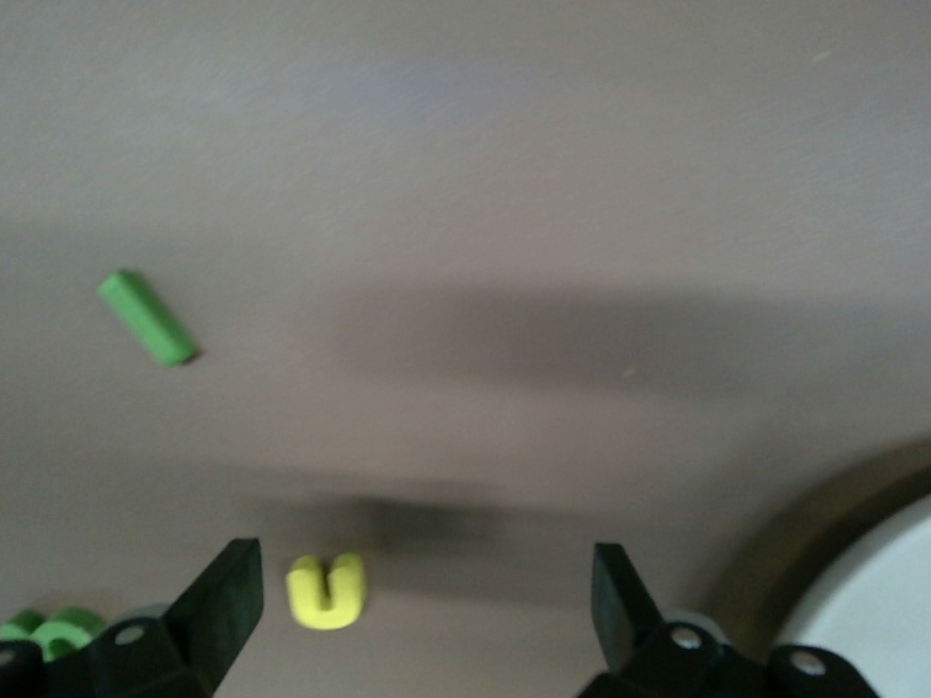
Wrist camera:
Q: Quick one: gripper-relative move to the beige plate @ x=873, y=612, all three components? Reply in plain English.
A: 5.8 inches right, 1.2 inches down and 0.8 inches forward from the fingertips.
